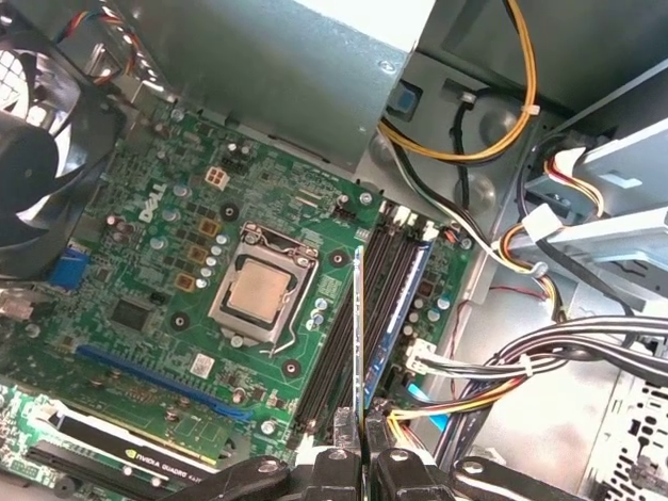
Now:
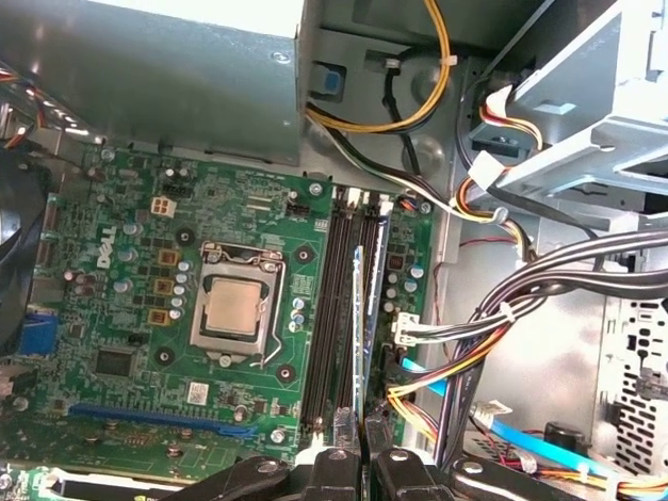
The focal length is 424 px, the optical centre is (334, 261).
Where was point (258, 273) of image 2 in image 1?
[290, 265]
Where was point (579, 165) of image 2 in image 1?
[634, 241]
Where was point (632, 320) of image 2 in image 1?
[639, 405]
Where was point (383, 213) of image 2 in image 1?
[425, 239]
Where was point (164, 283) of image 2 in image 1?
[199, 250]
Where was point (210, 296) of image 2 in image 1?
[239, 275]
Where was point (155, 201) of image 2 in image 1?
[210, 171]
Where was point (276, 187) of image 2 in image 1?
[328, 186]
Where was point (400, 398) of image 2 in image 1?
[398, 421]
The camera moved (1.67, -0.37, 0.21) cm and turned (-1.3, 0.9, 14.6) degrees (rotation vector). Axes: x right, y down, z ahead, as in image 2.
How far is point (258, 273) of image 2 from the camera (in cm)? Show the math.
Match in image 1: (290, 265)
Lens distortion: small
Without the rotation = (290, 265) rotated by (1.3, -0.9, -14.6) degrees = (285, 267)
Disparity in x = 285 − 258 = 27 px
Pixels from centre = 285 − 334 = -49 px
Depth = (focal length × move right − pixels from centre × move ahead) / disparity = (424 × 1.67 − (-49) × 0.21) / 27 = (708.08 − (-10.29)) / 27 = 718.37 / 27 = 26.6 cm
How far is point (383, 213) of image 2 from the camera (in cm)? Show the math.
Match in image 1: (425, 239)
Lens distortion: small
Without the rotation = (425, 239) rotated by (1.3, -0.9, -14.6) degrees = (409, 208)
Disparity in x = 409 − 383 = 26 px
Pixels from centre = 409 − 334 = 75 px
Depth = (focal length × move right − pixels from centre × move ahead) / disparity = (424 × 1.67 − 75 × 0.21) / 26 = (708.08 − 15.75) / 26 = 692.33 / 26 = 26.6 cm
